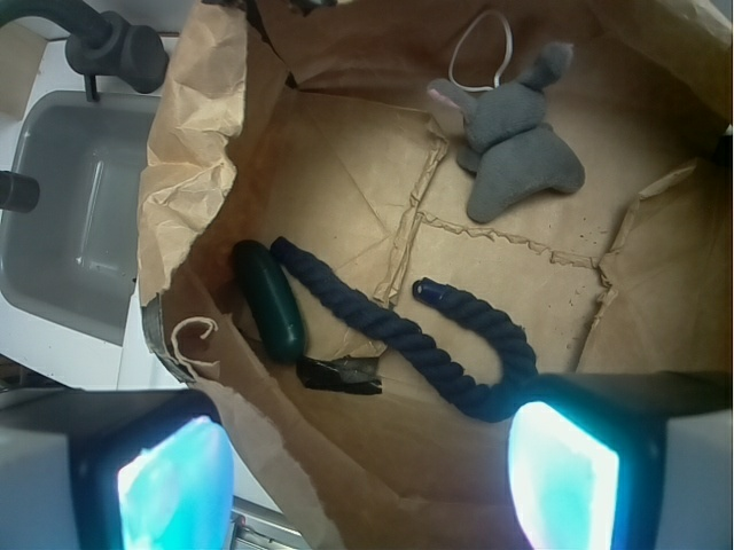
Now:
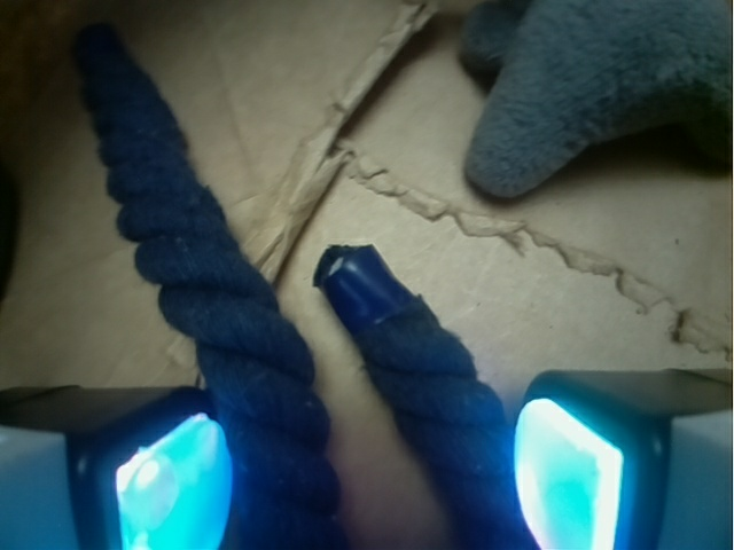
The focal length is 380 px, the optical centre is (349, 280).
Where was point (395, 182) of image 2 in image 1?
[441, 222]
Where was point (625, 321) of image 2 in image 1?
[532, 258]
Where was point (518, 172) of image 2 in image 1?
[486, 216]
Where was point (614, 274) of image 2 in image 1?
[526, 242]
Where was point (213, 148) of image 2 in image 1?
[365, 220]
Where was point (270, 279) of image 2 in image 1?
[404, 268]
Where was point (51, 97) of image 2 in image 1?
[272, 205]
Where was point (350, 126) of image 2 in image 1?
[419, 201]
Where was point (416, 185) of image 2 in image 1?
[450, 221]
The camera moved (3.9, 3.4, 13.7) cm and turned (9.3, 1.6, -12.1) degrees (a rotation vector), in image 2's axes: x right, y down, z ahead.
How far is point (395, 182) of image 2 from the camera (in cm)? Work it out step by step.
In image 1: (441, 222)
Lens distortion: small
With the camera's turn undone = (441, 222) rotated by (-9.3, -1.6, 12.1) degrees = (433, 303)
Parallax in y = 303 - 182 = 121 px
Pixels from centre = 303 - 280 = 23 px
Depth = (focal length × move down - pixels from centre × move ahead) / parallax = (380 × 3.4 - 23 × 13.7) / 121 = (1292 - 315.1) / 121 = 976.9 / 121 = 8.1 cm
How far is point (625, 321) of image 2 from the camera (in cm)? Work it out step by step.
In image 1: (532, 258)
Lens distortion: too large to triangulate
Estimated depth ≈ 7.0 cm
